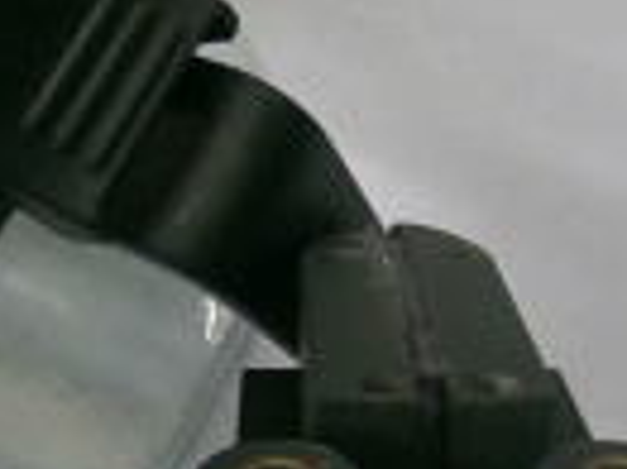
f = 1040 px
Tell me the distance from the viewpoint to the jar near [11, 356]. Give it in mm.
~116 millimetres

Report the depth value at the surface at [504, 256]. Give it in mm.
~157 millimetres

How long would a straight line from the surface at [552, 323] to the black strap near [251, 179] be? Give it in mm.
~76 millimetres

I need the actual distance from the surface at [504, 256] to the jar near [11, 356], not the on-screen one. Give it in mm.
~76 millimetres

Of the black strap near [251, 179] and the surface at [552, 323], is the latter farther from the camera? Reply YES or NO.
YES

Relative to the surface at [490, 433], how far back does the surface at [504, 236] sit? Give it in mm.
~85 millimetres

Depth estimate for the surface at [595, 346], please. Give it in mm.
~148 millimetres

